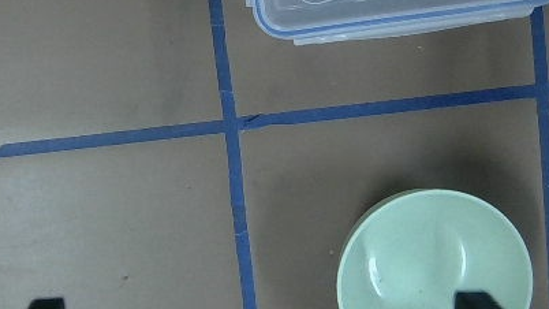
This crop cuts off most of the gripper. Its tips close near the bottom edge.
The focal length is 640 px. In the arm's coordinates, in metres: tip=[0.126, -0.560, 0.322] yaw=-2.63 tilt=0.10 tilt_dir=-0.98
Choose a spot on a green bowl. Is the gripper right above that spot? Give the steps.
Green bowl: pixel (429, 244)
Going straight down, the gripper lands at: (230, 151)
Gap right in the image: about 0.150 m
Gap up in the image: about -0.075 m
Image right, in the arm's axes = (cos(yaw), sin(yaw)) = (cos(-2.63), sin(-2.63)) = (-0.872, -0.490)
Image up, in the arm's axes = (-sin(yaw), cos(yaw)) = (0.490, -0.872)
Move = gap right * image right + gap up * image up = 0.150 * (-0.872, -0.490) + (-0.075) * (0.490, -0.872) = (-0.168, -0.008) m
Goal = tip + move = (0.126, -0.560) + (-0.168, -0.008) = (-0.042, -0.568) m
Distance to move = sqrt((-0.168)^2 + (-0.008)^2) = 0.168 m
Lined up (within 0.02 m)? 0.168 >= 0.02, so no
